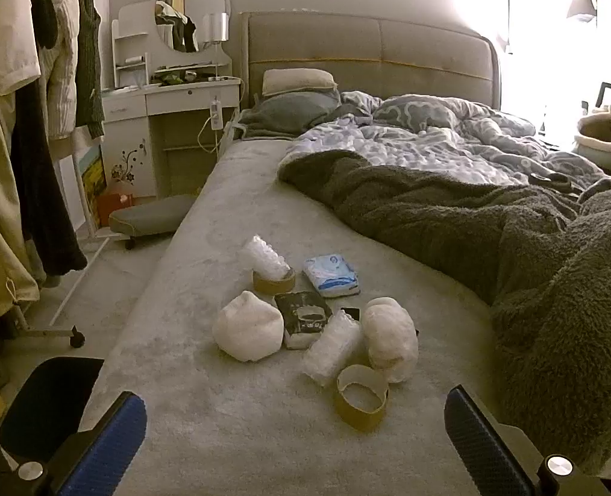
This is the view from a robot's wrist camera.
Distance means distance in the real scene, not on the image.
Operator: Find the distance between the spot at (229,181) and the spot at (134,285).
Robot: I get 0.643 m.
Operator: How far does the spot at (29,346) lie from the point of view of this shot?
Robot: 0.910 m.
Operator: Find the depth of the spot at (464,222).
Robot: Roughly 0.440 m from the viewpoint.
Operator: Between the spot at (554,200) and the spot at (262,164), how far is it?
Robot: 0.744 m
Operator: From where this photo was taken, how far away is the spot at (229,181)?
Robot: I'd say 0.879 m.
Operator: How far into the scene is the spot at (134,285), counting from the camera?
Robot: Looks like 1.246 m.
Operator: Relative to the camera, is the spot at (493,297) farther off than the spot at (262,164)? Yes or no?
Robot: no
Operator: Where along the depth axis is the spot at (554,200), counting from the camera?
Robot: Depth: 0.469 m.
